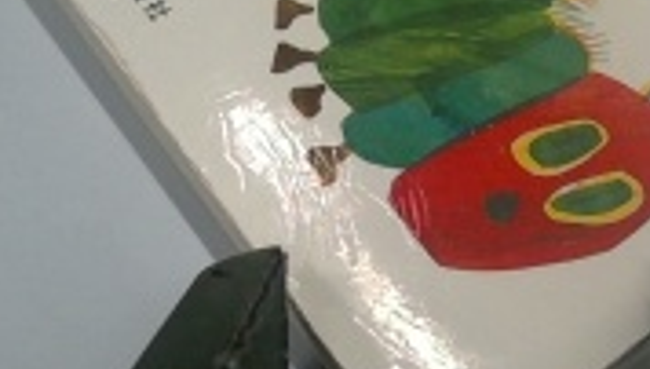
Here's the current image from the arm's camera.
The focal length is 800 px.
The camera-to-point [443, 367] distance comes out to 9 centimeters.
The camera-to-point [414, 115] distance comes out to 11 centimeters.
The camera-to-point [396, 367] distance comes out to 9 centimeters.
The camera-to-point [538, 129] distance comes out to 11 centimeters.
